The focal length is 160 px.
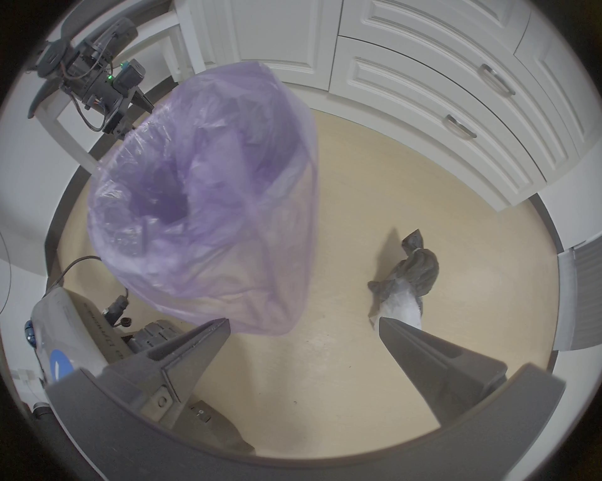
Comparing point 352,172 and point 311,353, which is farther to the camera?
point 352,172

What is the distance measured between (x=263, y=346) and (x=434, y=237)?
0.471 meters

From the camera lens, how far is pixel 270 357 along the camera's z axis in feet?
0.855

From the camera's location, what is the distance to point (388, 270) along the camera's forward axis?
320 millimetres

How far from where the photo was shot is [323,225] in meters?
0.347

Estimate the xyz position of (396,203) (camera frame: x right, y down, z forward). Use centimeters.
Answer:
(24.3, -9.5, 37.2)

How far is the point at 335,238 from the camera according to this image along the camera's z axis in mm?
339

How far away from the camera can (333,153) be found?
1.356 feet

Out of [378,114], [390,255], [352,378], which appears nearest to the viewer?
[352,378]

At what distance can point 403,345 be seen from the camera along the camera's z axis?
0.214 ft

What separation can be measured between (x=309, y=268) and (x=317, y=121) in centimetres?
46.5

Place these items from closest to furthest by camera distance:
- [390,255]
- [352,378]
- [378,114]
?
[352,378] < [390,255] < [378,114]

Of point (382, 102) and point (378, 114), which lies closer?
point (382, 102)

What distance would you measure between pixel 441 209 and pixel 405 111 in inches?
11.97

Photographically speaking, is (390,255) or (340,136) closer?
(390,255)

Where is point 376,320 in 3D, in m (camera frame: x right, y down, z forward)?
(0.141, 0.149, 0.269)

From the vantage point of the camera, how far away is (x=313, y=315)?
0.289 meters

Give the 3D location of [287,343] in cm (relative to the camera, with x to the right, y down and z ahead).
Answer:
(-2.5, 19.1, 27.0)

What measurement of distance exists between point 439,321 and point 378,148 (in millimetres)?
501

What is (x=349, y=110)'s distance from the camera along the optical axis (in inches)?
16.82

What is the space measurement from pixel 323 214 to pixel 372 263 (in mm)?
151

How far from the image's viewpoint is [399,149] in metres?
0.437

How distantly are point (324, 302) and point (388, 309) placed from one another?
11.6 cm
